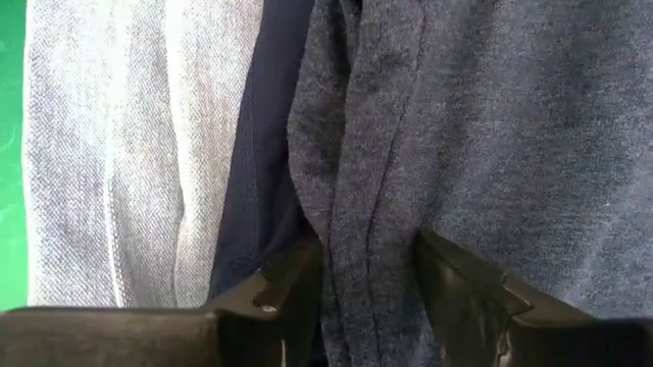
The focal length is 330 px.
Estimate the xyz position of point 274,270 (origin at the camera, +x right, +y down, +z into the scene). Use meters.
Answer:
(-0.012, 0.019, 0.074)

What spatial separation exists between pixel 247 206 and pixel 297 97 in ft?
0.118

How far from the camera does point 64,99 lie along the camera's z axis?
112mm

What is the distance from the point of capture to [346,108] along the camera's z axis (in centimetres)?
9.7

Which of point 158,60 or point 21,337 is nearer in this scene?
point 21,337

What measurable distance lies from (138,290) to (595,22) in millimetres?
164

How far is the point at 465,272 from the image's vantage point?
73 mm

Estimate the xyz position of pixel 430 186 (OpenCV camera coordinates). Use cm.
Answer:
(3.2, 0.0, 10.3)

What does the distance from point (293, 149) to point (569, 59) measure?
91 mm

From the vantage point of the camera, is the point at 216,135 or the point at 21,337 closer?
the point at 21,337

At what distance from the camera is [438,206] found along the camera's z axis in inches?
4.12

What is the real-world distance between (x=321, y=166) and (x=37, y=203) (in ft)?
0.303

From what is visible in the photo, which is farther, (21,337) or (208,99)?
(208,99)

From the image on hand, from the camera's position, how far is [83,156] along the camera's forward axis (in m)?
0.114

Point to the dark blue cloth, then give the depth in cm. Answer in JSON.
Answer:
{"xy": [368, 234], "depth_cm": 10.0}

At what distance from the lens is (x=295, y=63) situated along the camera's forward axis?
98 millimetres

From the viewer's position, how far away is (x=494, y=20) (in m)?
0.101

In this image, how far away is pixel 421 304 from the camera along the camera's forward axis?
0.107 meters
